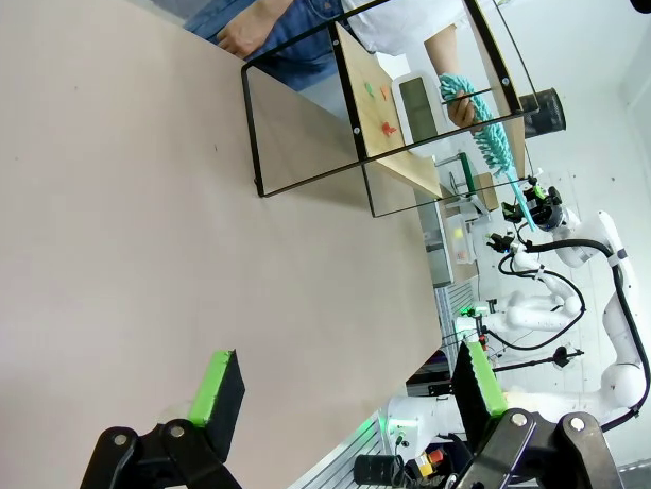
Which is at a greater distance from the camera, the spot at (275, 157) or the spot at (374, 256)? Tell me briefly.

That would be the spot at (374, 256).

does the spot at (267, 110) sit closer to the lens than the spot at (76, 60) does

No.

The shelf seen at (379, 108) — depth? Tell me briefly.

Maybe 50.9 cm.

